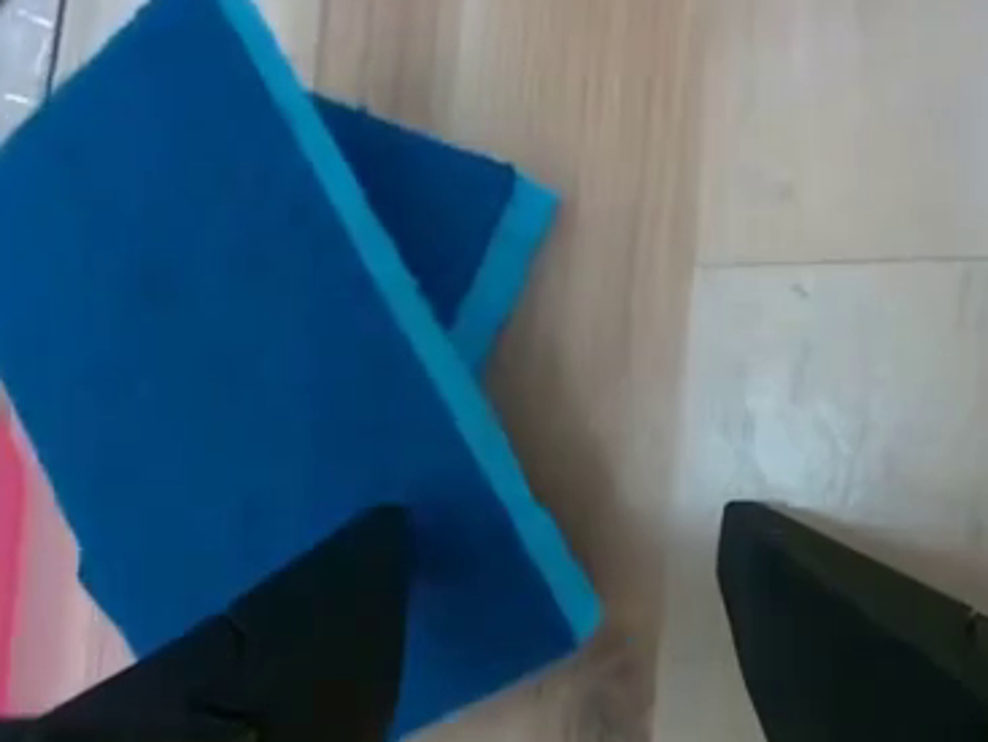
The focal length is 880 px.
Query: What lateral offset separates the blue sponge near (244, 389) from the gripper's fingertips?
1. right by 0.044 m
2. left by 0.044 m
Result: 2
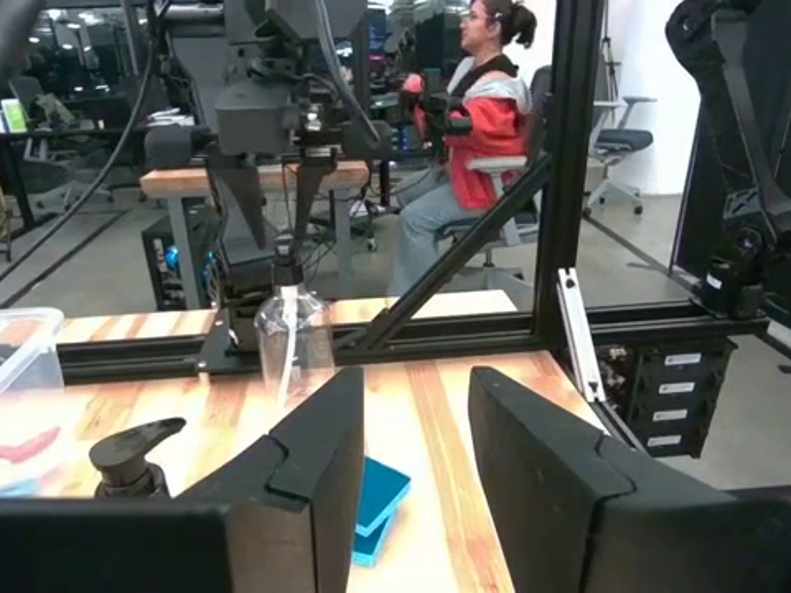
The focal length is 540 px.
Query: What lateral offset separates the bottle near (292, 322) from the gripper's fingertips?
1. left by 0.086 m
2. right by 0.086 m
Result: 1
